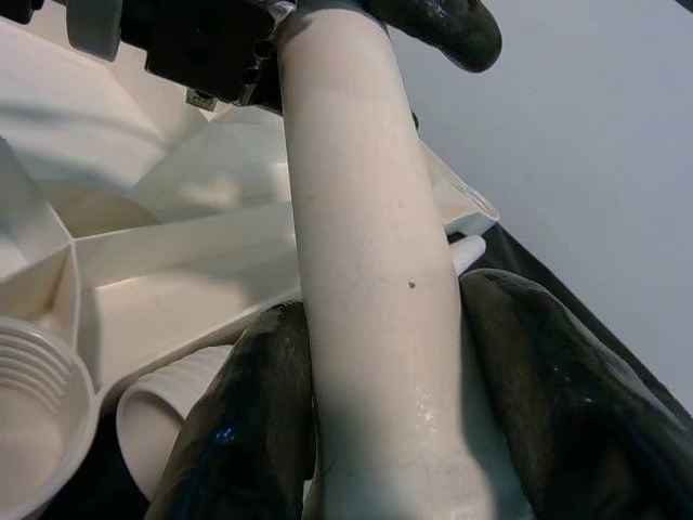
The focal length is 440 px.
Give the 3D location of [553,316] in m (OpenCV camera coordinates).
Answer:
(0.032, 0.010, 0.068)

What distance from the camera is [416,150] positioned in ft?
0.341

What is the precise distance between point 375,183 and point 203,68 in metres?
0.053

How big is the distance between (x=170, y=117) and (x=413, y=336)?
28.0cm

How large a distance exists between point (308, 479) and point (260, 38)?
9.5 centimetres

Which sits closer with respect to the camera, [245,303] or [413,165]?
[413,165]

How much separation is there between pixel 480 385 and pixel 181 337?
0.507 ft

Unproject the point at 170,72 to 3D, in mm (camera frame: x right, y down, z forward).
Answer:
(-43, -44, 108)

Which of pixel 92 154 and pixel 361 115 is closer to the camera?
pixel 361 115

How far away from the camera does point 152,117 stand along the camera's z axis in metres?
0.301

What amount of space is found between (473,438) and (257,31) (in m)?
0.097

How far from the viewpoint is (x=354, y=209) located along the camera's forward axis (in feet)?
0.289

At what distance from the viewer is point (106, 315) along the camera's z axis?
191mm

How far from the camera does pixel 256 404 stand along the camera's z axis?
0.205 feet

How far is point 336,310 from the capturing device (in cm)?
8.1

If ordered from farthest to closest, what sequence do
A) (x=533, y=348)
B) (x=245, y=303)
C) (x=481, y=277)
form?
(x=245, y=303) → (x=481, y=277) → (x=533, y=348)

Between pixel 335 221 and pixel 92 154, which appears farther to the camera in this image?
pixel 92 154

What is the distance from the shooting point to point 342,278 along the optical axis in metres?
0.082

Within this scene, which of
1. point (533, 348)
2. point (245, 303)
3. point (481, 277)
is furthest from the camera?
point (245, 303)

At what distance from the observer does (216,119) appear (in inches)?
12.34

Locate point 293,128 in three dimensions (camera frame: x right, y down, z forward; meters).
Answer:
(-0.013, -0.030, 0.106)

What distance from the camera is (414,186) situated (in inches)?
3.72
